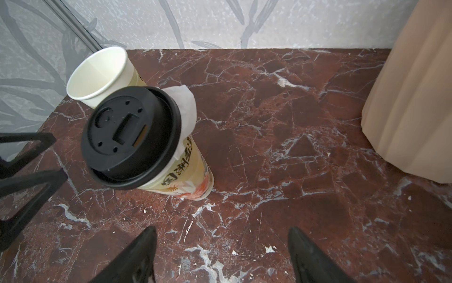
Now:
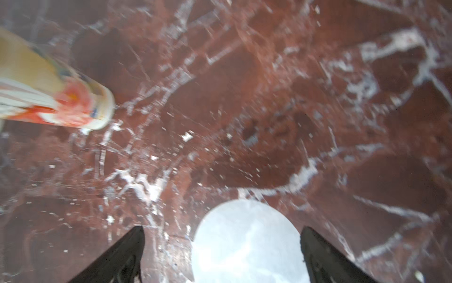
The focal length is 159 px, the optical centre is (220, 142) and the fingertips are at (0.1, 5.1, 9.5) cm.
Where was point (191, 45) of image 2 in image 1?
[289, 172]
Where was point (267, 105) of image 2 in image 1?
[352, 260]
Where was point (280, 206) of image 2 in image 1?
out of view
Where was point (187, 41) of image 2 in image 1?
[287, 167]
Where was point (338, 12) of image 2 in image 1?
[430, 209]
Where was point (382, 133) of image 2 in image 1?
out of view
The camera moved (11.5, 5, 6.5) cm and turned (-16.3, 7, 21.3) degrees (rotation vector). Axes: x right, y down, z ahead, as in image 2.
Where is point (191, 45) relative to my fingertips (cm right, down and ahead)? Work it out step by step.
Match in image 1: (289, 172)
Lens distortion: small
With the camera's turn undone = (289, 172) rotated by (16.3, -7, -21.3) degrees = (265, 104)
Parallax in x = 265 - 191 = 74 px
Pixels from centre = 265 - 220 = 45 px
Depth = (focal length · move right - pixels from centre · move ahead) / parallax = (159 · 11.5 - 45 · 6.5) / 74 = (1828.5 - 292.5) / 74 = 1536 / 74 = 20.8 cm
Right of the camera ≈ -3.9 cm
Down from the camera ≈ -11.8 cm
Offset = (right, down, depth) - fingertips = (-3.9, -11.8, 20.8) - (0.1, 5.1, 9.5) = (-4.0, -16.9, 11.3) cm
Would the fingertips close on that exact spot? no
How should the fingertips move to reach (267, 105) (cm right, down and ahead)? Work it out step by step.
Match in image 1: (352, 260)
Lens distortion: small
With the camera's turn undone = (352, 260) rotated by (16.3, -7, -21.3) degrees = (330, 155)
Parallax in x = 330 - 267 = 63 px
Pixels from centre = 330 - 220 = 110 px
Depth = (focal length · move right - pixels from centre · move ahead) / parallax = (159 · 11.5 - 110 · 6.5) / 63 = (1828.5 - 715) / 63 = 1113.5 / 63 = 17.7 cm
Right of the camera ≈ 5.2 cm
Down from the camera ≈ -3.9 cm
Offset = (right, down, depth) - fingertips = (5.2, -3.9, 17.7) - (0.1, 5.1, 9.5) = (5.1, -9.0, 8.2) cm
Would the fingertips close on that exact spot? no
